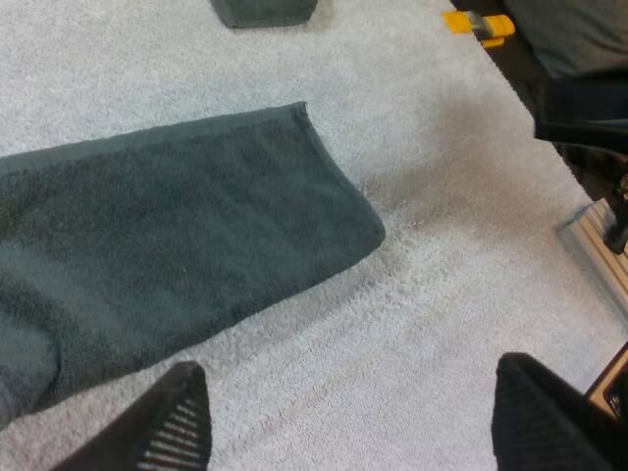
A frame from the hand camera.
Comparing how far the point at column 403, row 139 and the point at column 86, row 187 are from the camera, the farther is the point at column 403, row 139.
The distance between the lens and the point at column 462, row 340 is 459 mm.
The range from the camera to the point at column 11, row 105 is 356 mm.
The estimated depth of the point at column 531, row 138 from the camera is 636 mm.
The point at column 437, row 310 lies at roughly 459 mm from the camera.
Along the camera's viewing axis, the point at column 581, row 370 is 513 mm out.
